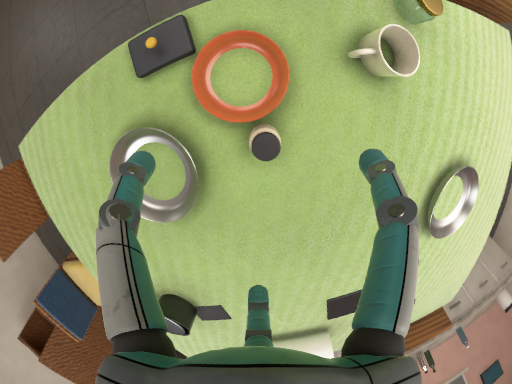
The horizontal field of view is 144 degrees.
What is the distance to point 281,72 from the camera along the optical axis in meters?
0.321

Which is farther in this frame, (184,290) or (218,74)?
(184,290)

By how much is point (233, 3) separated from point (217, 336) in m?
1.180

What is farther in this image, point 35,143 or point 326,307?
point 326,307

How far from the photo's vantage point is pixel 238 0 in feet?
0.859

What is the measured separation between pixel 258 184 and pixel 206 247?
22.9cm

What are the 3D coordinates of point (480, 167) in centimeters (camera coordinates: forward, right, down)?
(39.8, 78.8, -8.6)

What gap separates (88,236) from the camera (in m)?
0.523

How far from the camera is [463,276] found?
2.310 ft

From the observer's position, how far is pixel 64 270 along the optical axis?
100.5 cm

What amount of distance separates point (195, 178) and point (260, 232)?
8.11 inches

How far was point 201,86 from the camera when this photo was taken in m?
0.332

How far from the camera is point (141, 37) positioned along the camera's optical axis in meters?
0.270

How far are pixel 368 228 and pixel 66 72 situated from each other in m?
2.055

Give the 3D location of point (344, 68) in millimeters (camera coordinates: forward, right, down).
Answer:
(321, 172, -240)

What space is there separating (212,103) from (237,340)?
1.005 m

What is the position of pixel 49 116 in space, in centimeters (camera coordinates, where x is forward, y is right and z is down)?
(33.6, -58.6, -21.4)

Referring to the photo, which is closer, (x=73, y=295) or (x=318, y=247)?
(x=318, y=247)

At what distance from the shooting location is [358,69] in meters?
0.320

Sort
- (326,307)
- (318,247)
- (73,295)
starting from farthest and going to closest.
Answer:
(73,295) → (326,307) → (318,247)

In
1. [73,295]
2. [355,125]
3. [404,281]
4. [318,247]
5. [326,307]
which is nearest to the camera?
[404,281]

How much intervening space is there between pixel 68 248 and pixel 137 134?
2587 mm

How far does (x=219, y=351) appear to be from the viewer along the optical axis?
0.090ft
